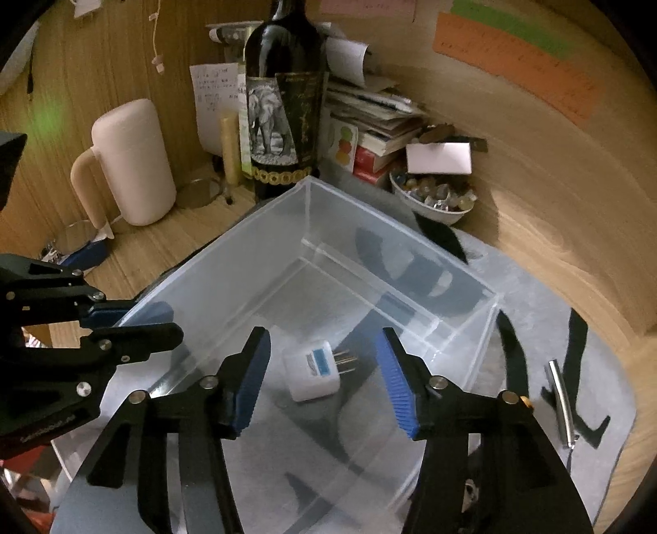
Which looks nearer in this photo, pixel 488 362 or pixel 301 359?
pixel 301 359

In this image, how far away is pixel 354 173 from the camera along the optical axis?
0.886 ft

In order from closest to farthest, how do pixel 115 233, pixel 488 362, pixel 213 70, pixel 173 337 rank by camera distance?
pixel 173 337 < pixel 488 362 < pixel 213 70 < pixel 115 233

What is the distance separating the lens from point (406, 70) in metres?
0.236

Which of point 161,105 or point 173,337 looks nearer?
point 173,337

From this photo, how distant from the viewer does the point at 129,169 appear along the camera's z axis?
0.200 metres

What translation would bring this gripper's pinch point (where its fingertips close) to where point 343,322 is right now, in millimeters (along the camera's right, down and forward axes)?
(16, 3, 69)

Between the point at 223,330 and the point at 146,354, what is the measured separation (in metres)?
0.081

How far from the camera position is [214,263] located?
14.3 centimetres

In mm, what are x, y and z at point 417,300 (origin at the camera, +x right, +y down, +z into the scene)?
(74, 22, 188)

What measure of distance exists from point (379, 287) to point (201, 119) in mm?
334

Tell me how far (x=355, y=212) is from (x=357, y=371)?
0.114m

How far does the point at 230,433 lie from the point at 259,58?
0.814ft

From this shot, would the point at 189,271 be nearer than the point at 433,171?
Yes

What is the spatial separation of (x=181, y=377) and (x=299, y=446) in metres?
0.099

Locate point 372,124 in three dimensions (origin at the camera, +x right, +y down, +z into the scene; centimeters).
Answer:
(5.0, -14.7, 21.8)

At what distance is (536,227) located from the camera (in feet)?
0.805

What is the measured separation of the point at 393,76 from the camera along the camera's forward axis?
253 millimetres

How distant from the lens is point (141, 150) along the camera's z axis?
0.199 m

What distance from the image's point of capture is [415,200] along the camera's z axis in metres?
0.246

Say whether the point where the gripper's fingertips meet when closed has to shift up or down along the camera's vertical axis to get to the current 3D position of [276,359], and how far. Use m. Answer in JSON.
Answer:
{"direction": "down", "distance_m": 0.027}

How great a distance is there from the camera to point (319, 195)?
0.183m

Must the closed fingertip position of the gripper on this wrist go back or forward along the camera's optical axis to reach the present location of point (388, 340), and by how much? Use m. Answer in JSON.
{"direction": "back", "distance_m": 0.023}

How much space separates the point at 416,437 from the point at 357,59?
10.54 inches

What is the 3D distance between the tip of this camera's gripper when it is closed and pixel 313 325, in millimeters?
66

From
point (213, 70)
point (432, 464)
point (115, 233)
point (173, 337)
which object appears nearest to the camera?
point (432, 464)

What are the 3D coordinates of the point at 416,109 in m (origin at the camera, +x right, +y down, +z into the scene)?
(0.092, -0.160, 0.199)
